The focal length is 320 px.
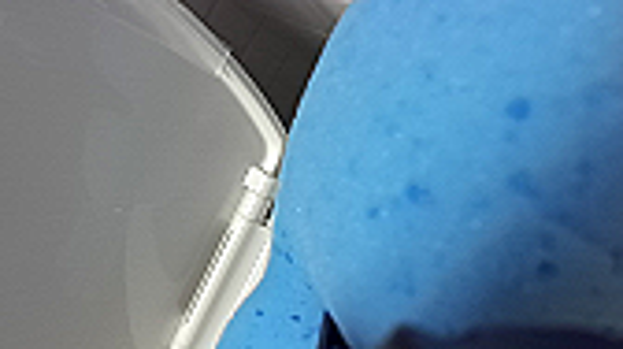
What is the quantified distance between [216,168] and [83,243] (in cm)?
11.0

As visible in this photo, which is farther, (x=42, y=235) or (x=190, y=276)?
(x=190, y=276)

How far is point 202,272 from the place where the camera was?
29.0 centimetres

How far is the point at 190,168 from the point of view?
256 millimetres

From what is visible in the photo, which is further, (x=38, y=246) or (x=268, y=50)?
(x=268, y=50)

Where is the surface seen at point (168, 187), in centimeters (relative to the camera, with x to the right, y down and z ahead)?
(-10.5, 0.8, 25.3)

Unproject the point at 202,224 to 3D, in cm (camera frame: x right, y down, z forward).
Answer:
(-8.6, 4.0, 27.6)

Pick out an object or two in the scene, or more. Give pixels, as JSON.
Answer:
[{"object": "sponge", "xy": [446, 168]}]

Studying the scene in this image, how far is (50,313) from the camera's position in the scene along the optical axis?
238 millimetres

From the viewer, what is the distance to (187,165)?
25.4 centimetres

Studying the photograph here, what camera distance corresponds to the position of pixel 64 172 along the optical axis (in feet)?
0.702

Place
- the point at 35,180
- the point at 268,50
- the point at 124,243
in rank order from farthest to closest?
the point at 268,50 → the point at 124,243 → the point at 35,180

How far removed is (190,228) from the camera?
273 millimetres

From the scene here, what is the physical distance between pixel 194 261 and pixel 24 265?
11.6 centimetres

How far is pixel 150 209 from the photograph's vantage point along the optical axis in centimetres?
25.2

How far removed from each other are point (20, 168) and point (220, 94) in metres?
0.134

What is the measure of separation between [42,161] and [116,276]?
10.4cm

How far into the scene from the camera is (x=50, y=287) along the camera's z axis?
232mm
